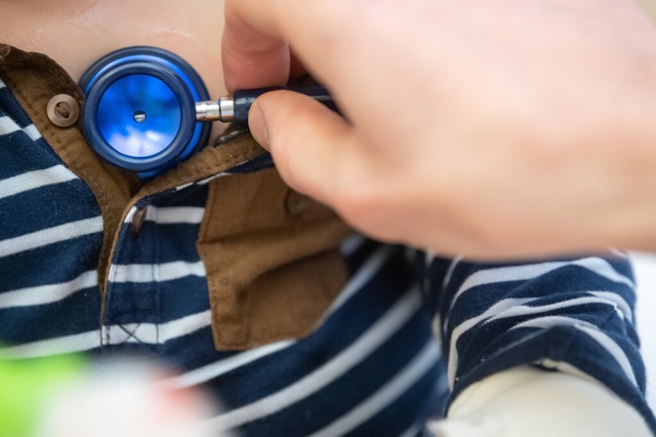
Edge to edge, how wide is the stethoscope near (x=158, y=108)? 4.5cm.
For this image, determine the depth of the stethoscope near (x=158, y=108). 37.3cm.
